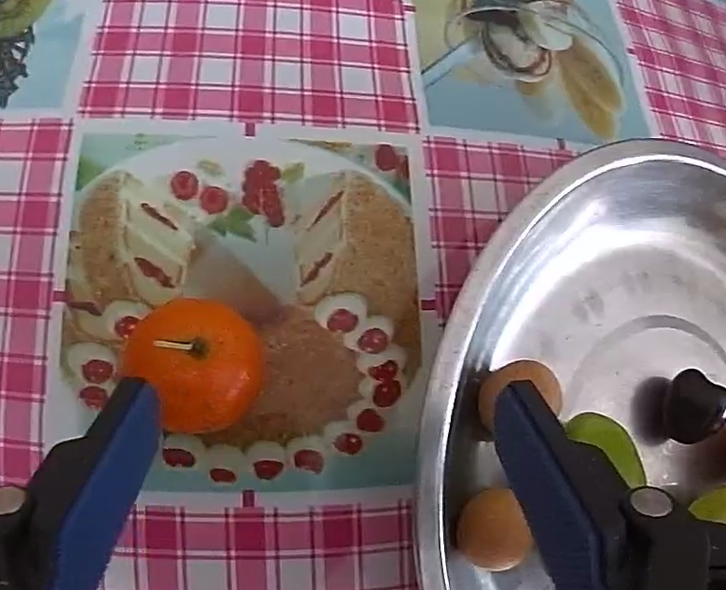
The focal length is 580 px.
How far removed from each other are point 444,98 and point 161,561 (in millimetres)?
188

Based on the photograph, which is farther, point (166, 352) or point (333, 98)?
point (333, 98)

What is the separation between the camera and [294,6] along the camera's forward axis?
0.203 meters

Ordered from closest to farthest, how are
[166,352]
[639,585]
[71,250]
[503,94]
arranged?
[639,585] → [166,352] → [71,250] → [503,94]

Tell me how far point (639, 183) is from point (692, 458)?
11.3 centimetres

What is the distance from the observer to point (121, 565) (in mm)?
145

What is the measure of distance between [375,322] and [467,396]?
37mm

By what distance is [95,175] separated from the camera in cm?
16.8

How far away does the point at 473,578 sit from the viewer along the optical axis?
0.530ft

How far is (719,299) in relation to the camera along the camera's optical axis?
218mm

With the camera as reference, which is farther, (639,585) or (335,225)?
(335,225)

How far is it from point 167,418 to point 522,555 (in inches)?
4.24

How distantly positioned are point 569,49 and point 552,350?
0.455ft

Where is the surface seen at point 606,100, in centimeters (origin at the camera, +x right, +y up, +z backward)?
(11.1, 8.5, -23.1)

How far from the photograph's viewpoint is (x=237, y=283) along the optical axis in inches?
6.83

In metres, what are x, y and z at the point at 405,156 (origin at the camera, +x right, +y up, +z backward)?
(0.015, 0.048, -0.197)

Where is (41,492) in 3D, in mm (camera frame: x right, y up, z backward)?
(-47, -31, -72)

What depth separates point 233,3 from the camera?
7.73 inches

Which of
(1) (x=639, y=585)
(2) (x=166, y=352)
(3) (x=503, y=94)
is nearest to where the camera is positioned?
(1) (x=639, y=585)

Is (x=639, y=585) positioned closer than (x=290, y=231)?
Yes

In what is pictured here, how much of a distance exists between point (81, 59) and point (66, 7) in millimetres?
28

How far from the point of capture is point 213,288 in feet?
0.562

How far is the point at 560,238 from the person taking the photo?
189 mm
